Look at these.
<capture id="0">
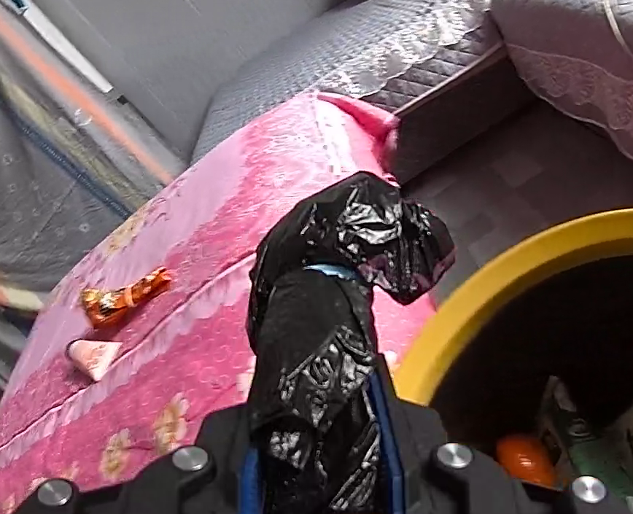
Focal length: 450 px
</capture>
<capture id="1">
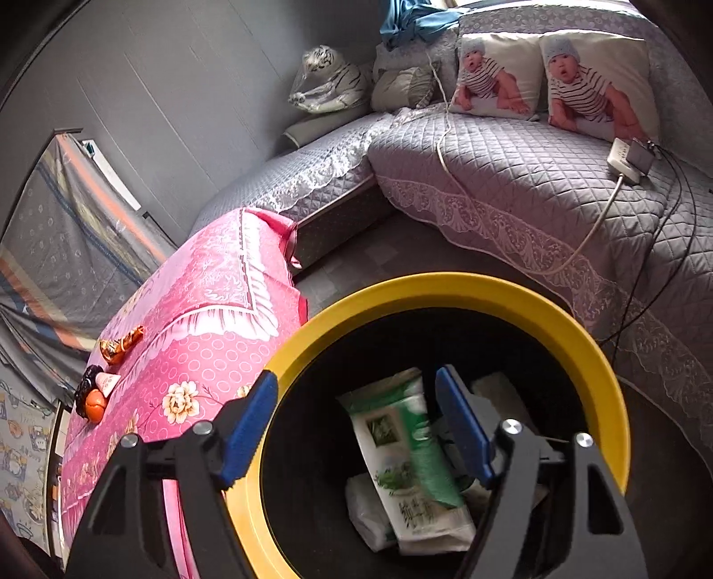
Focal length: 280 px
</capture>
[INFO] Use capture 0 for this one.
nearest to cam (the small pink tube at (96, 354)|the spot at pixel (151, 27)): small pink tube at (96, 354)
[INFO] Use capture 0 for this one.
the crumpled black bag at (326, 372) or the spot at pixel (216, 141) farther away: spot at pixel (216, 141)
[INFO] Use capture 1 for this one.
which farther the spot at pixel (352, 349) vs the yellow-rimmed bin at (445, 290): spot at pixel (352, 349)
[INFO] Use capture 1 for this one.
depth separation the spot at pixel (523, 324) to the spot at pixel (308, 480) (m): 0.060
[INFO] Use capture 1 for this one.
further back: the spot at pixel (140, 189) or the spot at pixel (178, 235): spot at pixel (178, 235)
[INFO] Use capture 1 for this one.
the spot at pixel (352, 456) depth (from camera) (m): 0.256
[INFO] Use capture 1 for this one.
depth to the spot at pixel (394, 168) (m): 0.839
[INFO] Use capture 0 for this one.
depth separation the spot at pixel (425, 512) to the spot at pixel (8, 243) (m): 1.554
